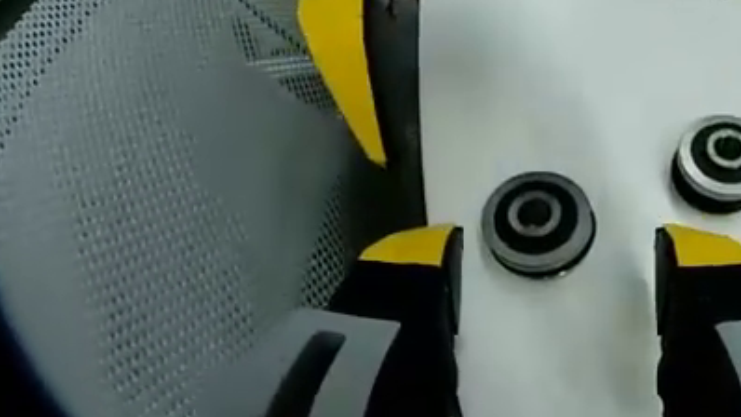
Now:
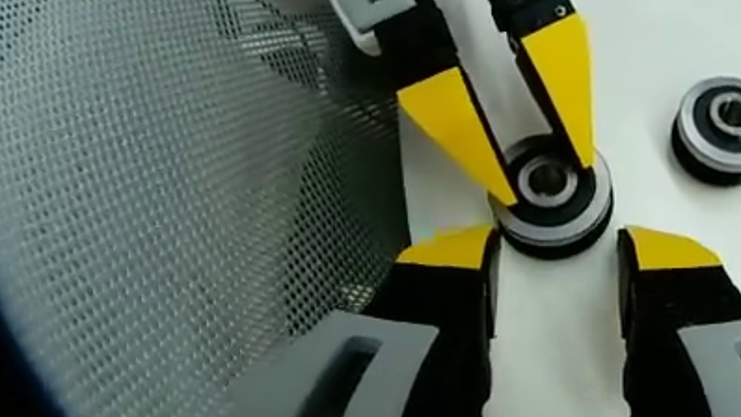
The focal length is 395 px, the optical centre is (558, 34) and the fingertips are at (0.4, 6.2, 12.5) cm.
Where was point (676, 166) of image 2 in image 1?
[675, 195]
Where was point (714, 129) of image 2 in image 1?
[709, 163]
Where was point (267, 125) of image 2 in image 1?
[290, 149]
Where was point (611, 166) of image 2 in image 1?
[613, 193]
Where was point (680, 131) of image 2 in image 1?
[679, 164]
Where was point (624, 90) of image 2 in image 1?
[629, 125]
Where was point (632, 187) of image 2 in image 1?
[633, 213]
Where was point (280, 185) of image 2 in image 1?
[304, 208]
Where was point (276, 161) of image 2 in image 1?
[301, 185]
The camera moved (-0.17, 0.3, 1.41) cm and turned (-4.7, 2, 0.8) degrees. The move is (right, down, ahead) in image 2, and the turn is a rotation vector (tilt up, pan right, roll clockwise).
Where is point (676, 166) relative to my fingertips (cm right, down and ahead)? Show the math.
In image 1: (675, 195)
Lens distortion: too large to triangulate
Depth by eye ≈ 14.3 cm
Right of the camera ≈ 4.6 cm
Down from the camera ≈ 5.2 cm
Offset = (right, down, depth) - fingertips = (4.6, 5.2, 14.3) - (0.4, 6.2, 12.5) = (4.2, -1.0, 1.8) cm
Between the fingers? no
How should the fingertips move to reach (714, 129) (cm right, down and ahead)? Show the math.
In image 1: (709, 163)
Lens distortion: too large to triangulate
Depth by eye ≈ 13.1 cm
Right of the camera ≈ 5.6 cm
Down from the camera ≈ 3.4 cm
Offset = (right, down, depth) - fingertips = (5.6, 3.4, 13.1) - (0.4, 6.2, 12.5) = (5.2, -2.8, 0.6) cm
Between the fingers? no
